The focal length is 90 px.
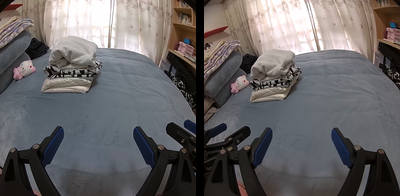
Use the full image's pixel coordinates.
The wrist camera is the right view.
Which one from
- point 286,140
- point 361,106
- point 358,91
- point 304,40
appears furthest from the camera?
point 304,40

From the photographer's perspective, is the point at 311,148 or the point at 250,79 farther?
the point at 250,79

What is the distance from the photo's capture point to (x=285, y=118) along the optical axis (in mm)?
438

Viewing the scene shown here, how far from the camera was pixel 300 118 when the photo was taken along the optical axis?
426mm

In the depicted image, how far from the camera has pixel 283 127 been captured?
397 millimetres

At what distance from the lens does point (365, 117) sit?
338mm

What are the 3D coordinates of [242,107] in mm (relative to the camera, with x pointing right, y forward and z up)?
(-463, 605, -66)

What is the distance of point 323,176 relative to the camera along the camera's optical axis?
8.09 inches

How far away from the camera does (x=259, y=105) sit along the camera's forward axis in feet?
1.842

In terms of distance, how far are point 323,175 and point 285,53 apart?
683 millimetres

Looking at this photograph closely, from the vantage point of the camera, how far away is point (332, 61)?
87.0 centimetres

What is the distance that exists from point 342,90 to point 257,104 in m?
0.548

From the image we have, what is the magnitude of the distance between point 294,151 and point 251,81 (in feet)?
1.607

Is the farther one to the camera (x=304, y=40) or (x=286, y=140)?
(x=304, y=40)

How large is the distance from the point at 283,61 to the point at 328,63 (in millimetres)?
532

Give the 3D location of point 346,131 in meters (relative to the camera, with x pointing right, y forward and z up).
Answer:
(0.181, 0.322, -0.131)

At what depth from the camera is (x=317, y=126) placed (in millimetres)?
377
